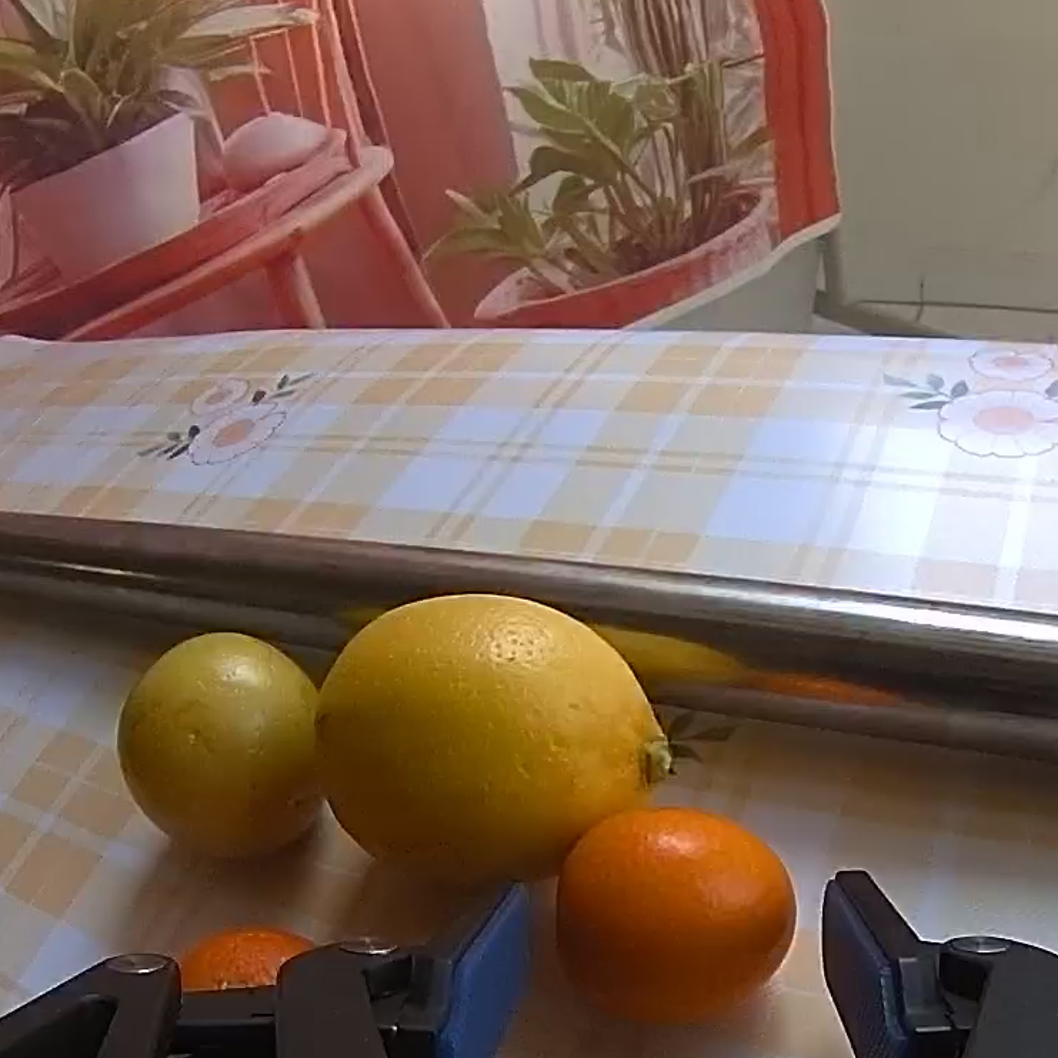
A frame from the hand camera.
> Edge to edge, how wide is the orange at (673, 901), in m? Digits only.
0.038
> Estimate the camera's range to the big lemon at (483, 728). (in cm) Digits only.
17.2
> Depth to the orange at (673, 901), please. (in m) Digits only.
0.159
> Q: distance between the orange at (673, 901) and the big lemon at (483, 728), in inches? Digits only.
1.7
